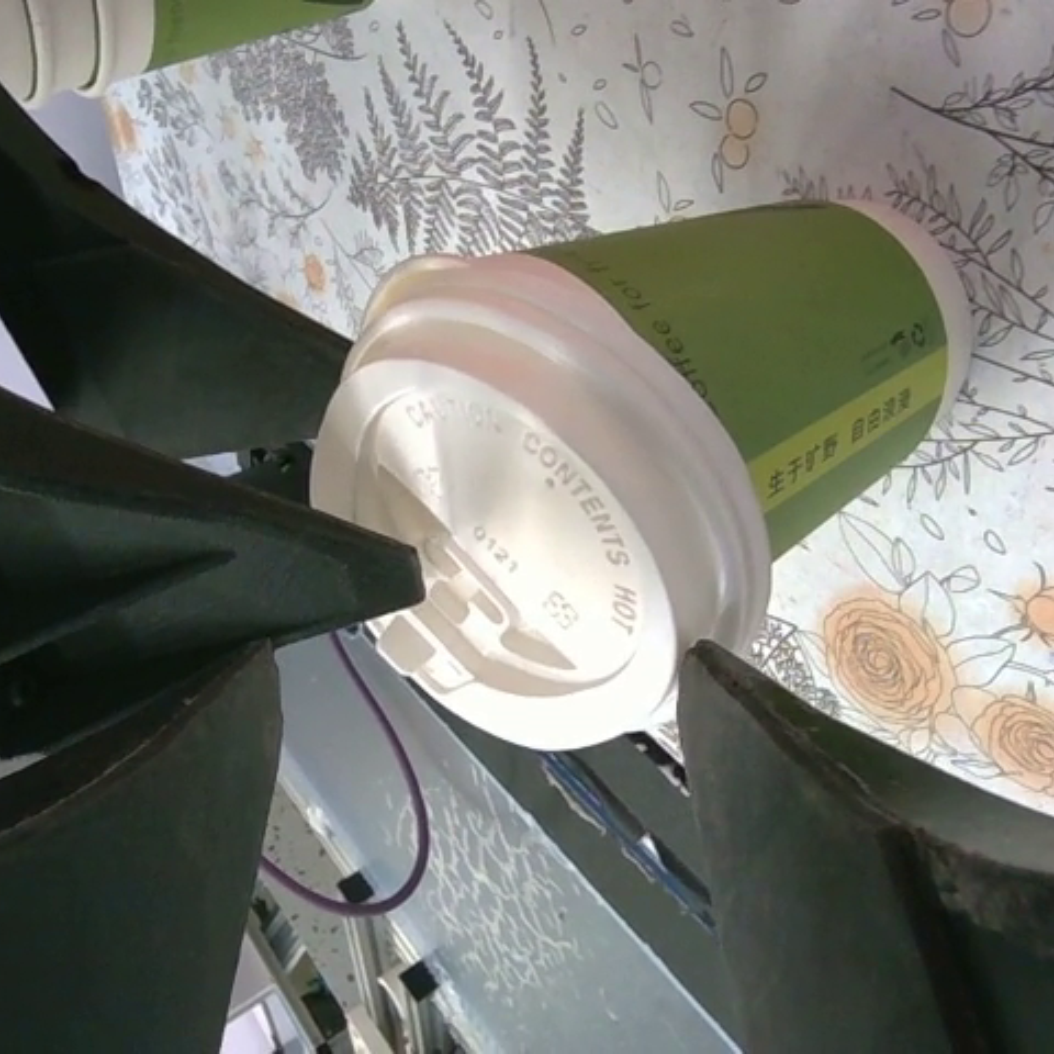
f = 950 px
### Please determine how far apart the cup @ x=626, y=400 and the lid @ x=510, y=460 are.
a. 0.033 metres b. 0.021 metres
b.

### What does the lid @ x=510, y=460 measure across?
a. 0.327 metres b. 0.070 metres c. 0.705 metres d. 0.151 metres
b.

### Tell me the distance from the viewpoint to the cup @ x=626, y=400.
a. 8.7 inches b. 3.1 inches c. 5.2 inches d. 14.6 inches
c.

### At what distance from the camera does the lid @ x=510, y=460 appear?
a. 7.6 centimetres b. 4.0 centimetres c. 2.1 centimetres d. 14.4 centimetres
d.

